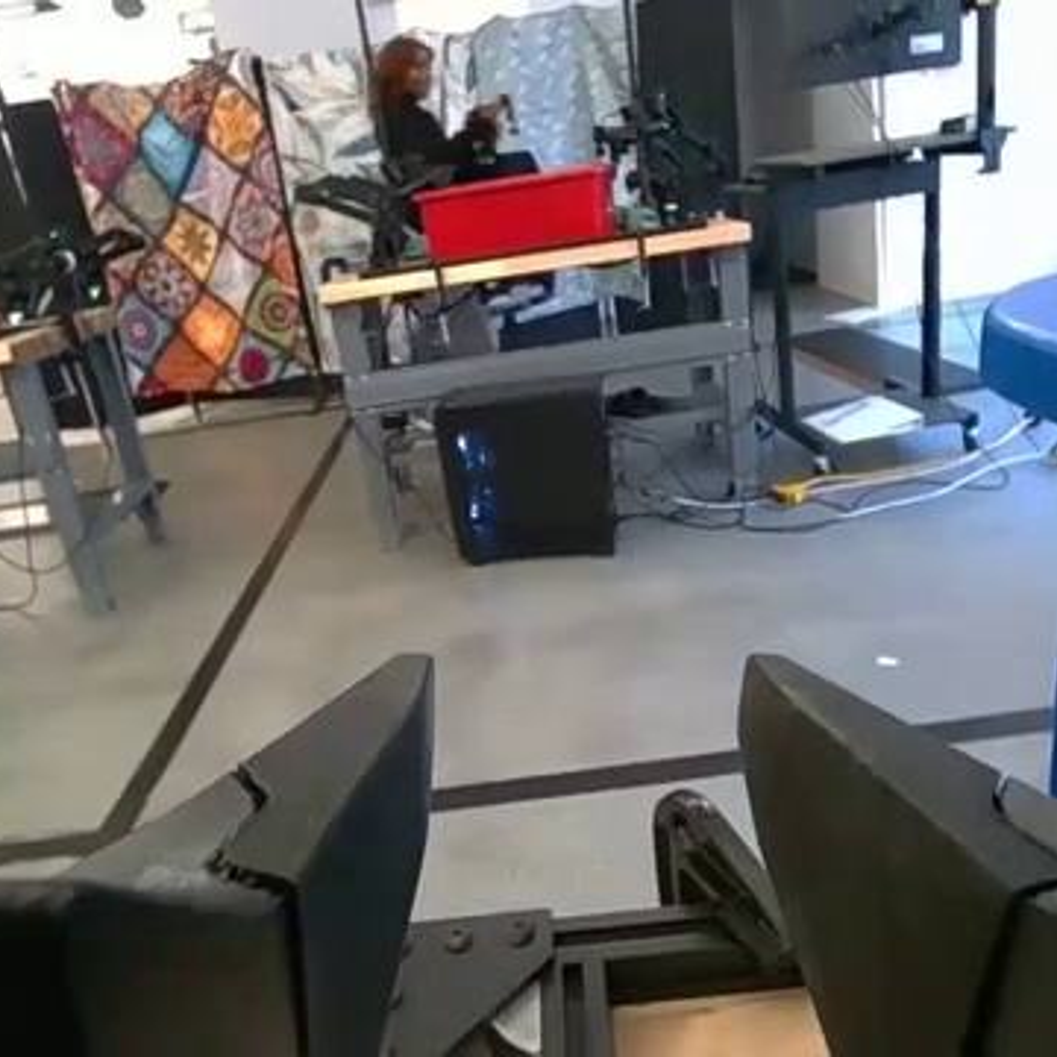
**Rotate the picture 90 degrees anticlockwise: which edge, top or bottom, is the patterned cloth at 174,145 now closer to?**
bottom

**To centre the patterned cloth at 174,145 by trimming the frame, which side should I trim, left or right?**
right

